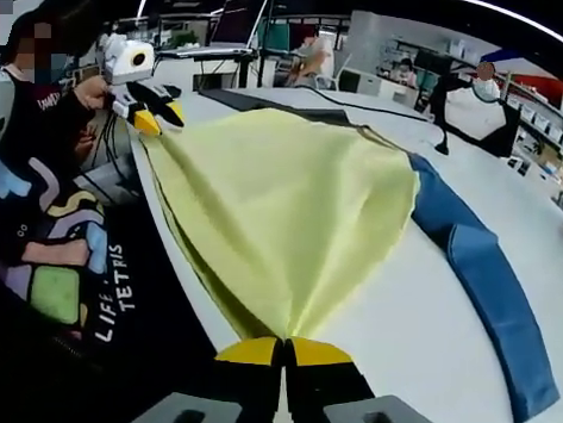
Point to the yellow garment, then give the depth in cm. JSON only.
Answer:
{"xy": [287, 206], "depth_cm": 22.0}

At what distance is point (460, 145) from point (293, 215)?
0.76m

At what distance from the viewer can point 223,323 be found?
0.13 metres

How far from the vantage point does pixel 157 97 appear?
0.33m

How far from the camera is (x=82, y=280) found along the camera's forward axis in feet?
0.46

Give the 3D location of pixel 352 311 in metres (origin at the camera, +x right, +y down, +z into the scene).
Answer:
(0.047, 0.066, 0.152)

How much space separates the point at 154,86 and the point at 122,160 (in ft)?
0.51

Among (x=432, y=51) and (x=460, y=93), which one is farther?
(x=432, y=51)

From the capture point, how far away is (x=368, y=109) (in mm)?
723

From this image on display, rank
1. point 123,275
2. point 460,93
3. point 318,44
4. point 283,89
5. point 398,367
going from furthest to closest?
point 318,44 > point 460,93 > point 283,89 > point 123,275 > point 398,367

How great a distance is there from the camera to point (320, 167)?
27.8cm

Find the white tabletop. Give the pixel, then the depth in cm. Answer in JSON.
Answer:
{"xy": [430, 331], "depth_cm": 14.0}

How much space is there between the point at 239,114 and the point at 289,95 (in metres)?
0.34

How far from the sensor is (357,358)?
0.12m

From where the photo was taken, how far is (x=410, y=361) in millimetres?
122

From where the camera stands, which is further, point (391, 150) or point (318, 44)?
point (318, 44)

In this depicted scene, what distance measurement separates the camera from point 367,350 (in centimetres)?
12.9

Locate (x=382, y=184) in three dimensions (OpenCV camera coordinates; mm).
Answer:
(116, -32, 271)

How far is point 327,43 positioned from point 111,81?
7.800ft
